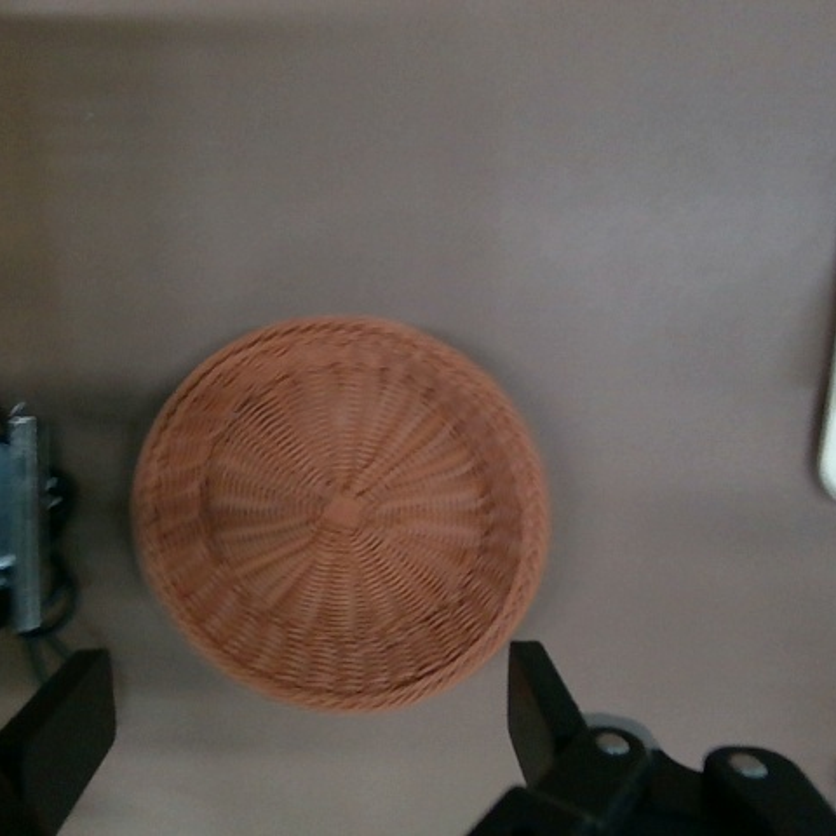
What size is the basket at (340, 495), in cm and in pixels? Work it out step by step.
True span ≈ 29.2 cm
Edges: (133, 514), (547, 514)
Span in pixels = 547 − 133 = 414 px
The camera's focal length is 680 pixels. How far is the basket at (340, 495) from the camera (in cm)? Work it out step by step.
Depth = focal length × true span / span in pixels = 680 × 29.2 / 414 = 48.0 cm
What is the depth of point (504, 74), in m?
0.465
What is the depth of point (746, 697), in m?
0.548
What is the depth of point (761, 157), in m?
0.470
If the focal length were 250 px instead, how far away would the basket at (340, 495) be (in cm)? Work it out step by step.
Depth = focal length × true span / span in pixels = 250 × 29.2 / 414 = 17.6 cm
